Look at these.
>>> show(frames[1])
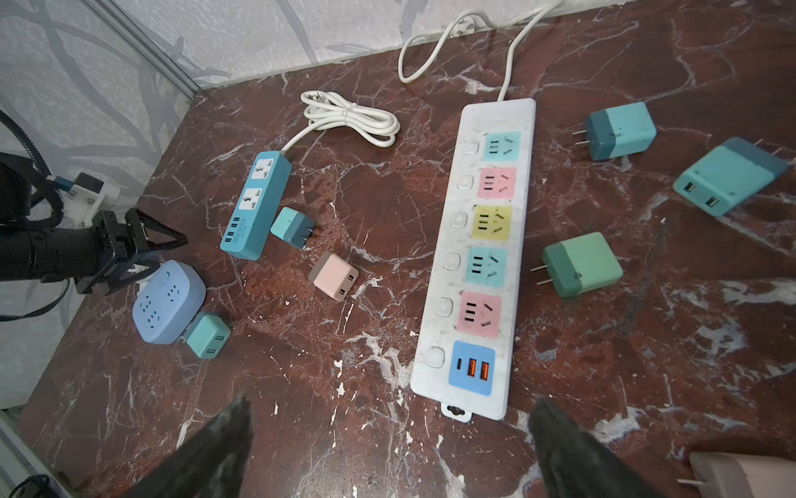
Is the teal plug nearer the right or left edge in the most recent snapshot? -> Right.
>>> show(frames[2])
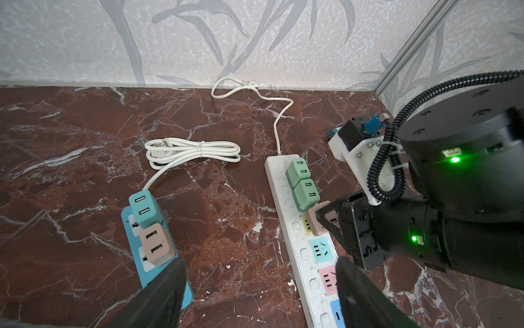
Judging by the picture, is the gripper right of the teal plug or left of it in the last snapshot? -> Right.
